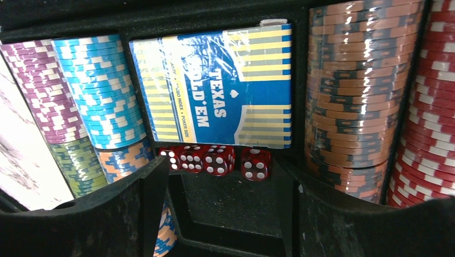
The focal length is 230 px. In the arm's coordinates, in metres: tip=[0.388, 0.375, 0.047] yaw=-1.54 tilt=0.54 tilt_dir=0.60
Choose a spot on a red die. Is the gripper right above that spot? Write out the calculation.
Red die: at (256, 158)
Where the gripper would land: (221, 158)
Gap right in the image: about 0.023 m
Gap up in the image: about 0.004 m
Image right, in the arm's axes = (cos(yaw), sin(yaw)) = (cos(-1.54), sin(-1.54)) = (0.031, -1.000)
Image up, in the arm's axes = (-sin(yaw), cos(yaw)) = (1.000, 0.031)
Move = gap right * image right + gap up * image up = 0.023 * (0.031, -1.000) + 0.004 * (1.000, 0.031) = (0.005, -0.023) m
Goal = tip + move = (0.388, 0.375) + (0.005, -0.023) = (0.393, 0.352) m
Length of the move = sqrt(0.005^2 + (-0.023)^2) = 0.024 m
Lined up (within 0.02 m)? 0.024 >= 0.02, so no
